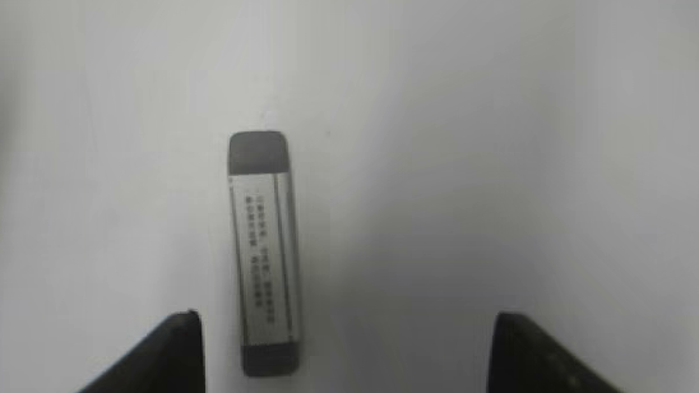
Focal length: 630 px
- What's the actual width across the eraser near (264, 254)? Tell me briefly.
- From the image, the width of the eraser near (264, 254) is estimated at 1.7 cm.
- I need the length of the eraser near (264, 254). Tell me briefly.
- Tip to tip, the eraser near (264, 254) measures about 6.8 cm.
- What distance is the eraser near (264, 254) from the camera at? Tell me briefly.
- In this image, the depth of the eraser near (264, 254) is roughly 16.6 cm.
